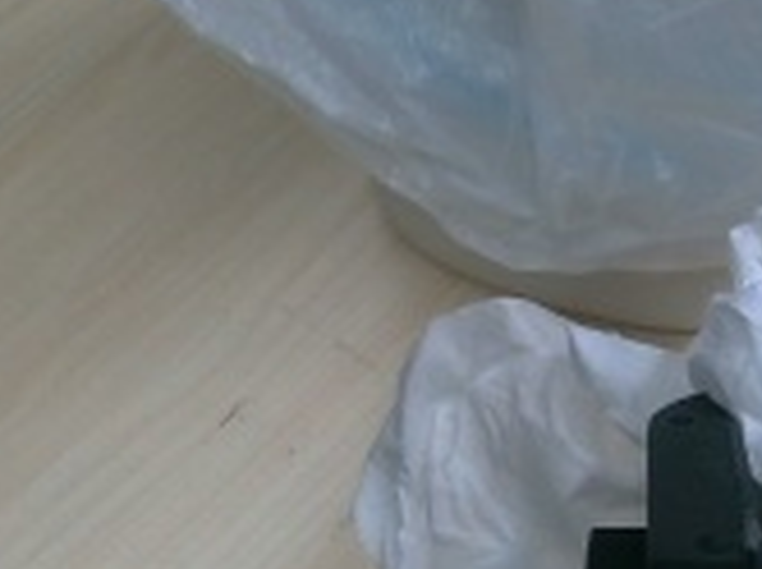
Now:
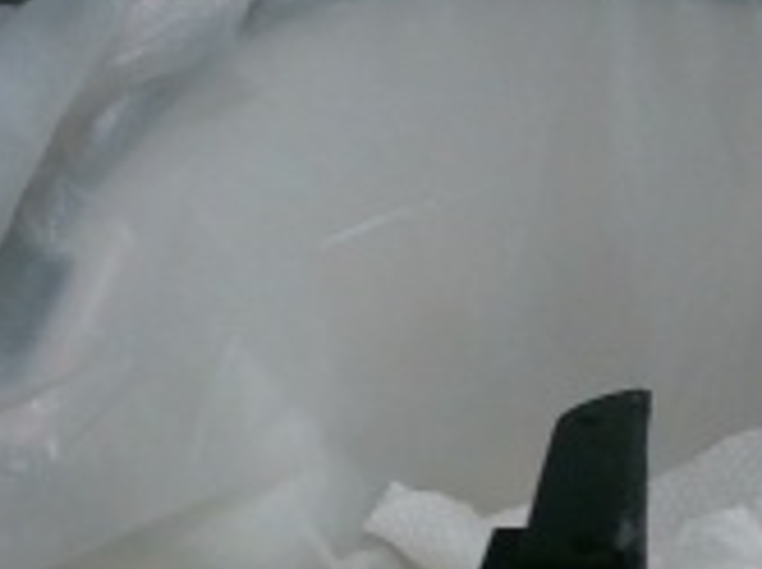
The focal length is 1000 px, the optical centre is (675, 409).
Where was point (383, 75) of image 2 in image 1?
out of view
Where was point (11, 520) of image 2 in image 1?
out of view
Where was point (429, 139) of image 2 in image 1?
out of view
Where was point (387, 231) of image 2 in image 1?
out of view
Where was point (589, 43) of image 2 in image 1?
out of view
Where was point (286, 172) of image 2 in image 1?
out of view
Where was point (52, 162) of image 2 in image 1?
out of view
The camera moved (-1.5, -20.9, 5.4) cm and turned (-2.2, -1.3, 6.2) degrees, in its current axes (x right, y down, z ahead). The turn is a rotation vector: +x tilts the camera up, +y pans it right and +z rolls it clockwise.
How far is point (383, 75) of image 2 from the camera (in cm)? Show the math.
In image 1: out of view, so can't triangulate
Depth ≈ 18.8 cm
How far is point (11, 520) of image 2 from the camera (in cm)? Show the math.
In image 1: out of view, so can't triangulate
Depth ≈ 13.8 cm
